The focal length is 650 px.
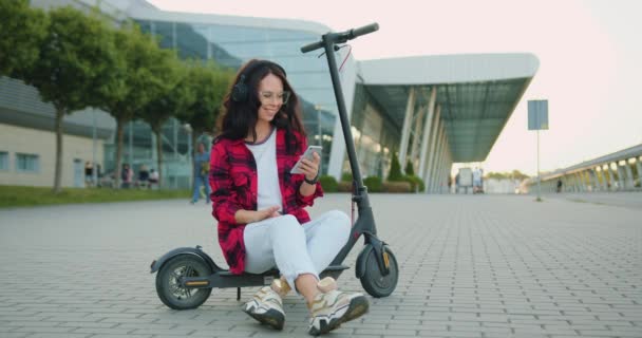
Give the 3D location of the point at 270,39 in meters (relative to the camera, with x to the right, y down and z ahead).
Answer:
(-2.89, -7.45, 37.22)

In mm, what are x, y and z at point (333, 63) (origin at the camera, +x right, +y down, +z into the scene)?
(78, -679, 4176)

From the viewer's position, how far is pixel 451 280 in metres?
5.11

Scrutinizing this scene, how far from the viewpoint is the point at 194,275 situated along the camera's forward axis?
156 inches

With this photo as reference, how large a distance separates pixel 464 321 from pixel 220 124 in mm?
1837

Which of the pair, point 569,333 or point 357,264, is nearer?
point 569,333

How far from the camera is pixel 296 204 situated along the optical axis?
3908 mm

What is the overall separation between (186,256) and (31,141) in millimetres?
34172

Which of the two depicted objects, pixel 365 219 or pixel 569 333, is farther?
pixel 365 219

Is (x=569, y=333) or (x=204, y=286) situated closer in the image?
(x=569, y=333)

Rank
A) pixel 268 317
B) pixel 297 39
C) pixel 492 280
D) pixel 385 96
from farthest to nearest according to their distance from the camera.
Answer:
pixel 385 96 → pixel 297 39 → pixel 492 280 → pixel 268 317

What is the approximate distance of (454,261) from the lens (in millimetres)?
6312

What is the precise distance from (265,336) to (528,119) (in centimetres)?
2165

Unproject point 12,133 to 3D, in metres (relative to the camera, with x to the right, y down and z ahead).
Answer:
(-15.83, -1.81, 33.12)

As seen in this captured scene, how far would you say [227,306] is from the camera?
4113 mm

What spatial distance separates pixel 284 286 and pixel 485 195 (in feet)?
103

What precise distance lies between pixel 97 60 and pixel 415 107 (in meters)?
33.2

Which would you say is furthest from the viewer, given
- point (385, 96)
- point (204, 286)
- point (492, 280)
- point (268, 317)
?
point (385, 96)

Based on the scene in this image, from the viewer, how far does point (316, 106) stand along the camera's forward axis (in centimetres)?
3688

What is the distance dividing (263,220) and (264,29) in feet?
114

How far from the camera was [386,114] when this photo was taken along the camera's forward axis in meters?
52.3

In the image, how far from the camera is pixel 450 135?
237ft

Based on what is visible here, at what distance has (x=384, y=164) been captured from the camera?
54562 millimetres
